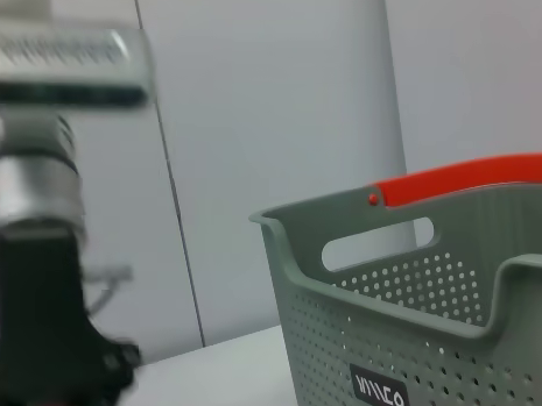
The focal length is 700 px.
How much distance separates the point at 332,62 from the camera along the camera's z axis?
93.6 centimetres

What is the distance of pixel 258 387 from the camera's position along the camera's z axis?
2.348 ft

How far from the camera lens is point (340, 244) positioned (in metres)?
0.96

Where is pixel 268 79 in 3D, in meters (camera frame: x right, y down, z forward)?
(-0.003, -0.157, 0.905)

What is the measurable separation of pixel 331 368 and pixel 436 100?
511 millimetres

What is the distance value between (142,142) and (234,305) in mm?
245

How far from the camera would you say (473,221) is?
0.62 m

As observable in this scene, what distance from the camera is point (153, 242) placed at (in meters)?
0.87

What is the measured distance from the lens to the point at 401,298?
0.61m

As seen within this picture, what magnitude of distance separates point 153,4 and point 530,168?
1.551ft

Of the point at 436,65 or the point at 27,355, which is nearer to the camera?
the point at 27,355

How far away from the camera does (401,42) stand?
0.92 m

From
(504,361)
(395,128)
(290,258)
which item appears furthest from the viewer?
(395,128)

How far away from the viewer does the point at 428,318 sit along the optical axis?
33.5 centimetres

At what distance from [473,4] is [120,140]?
425 millimetres

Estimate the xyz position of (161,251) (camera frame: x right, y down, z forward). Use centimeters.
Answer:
(-13.7, 6.1, 87.7)

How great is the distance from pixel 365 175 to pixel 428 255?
36.5 centimetres

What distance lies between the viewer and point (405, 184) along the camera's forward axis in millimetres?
610

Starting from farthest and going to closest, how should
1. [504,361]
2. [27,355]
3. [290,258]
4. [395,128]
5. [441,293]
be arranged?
[395,128], [441,293], [290,258], [27,355], [504,361]

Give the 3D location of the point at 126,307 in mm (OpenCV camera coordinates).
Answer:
(-180, 131, 867)

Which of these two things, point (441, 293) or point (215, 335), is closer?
point (441, 293)

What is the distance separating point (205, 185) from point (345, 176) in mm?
198

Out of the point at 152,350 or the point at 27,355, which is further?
the point at 152,350
